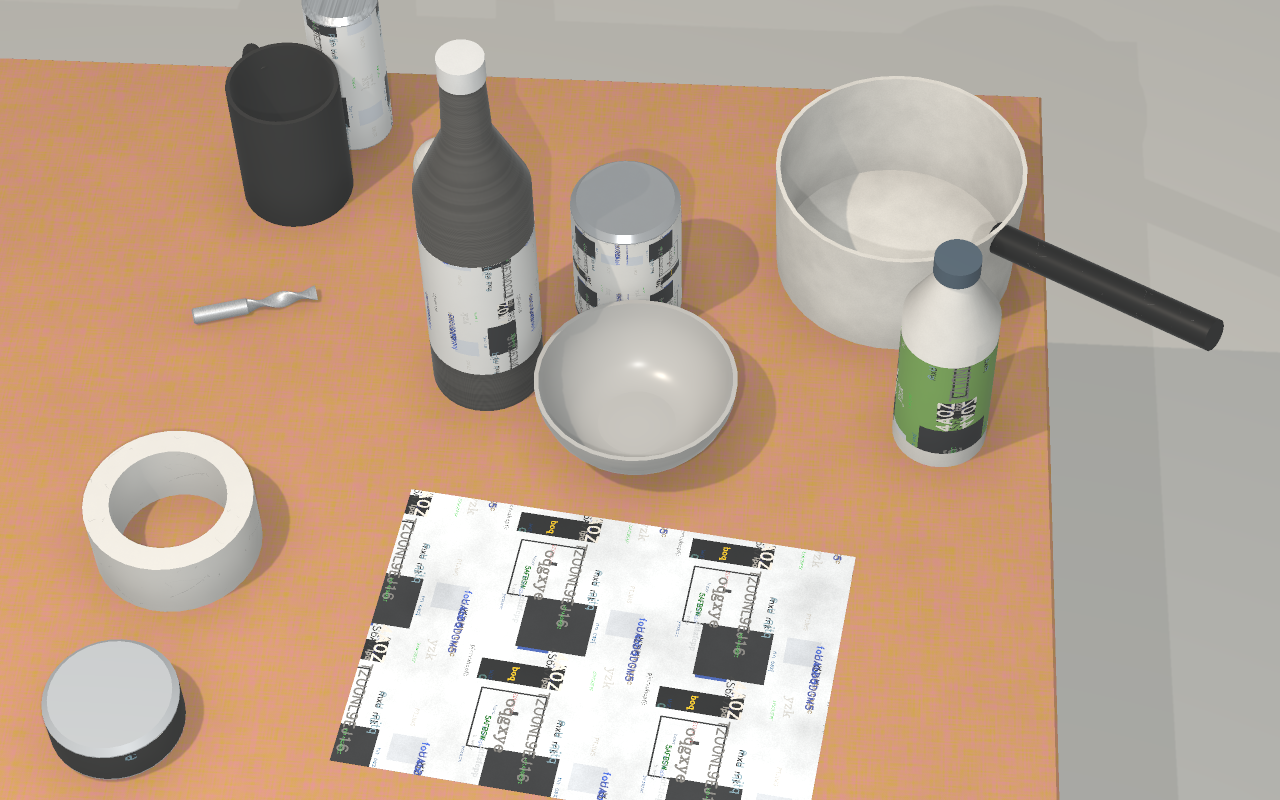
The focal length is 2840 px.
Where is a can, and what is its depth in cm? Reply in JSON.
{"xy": [626, 236], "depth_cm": 186.9}
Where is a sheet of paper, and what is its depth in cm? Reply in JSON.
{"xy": [595, 657], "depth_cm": 179.9}
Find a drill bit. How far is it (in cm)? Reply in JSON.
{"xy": [249, 305], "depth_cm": 197.0}
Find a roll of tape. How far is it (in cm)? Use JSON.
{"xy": [159, 478], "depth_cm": 186.3}
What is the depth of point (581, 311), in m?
1.954
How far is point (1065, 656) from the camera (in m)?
2.630
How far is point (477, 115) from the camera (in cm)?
172.7
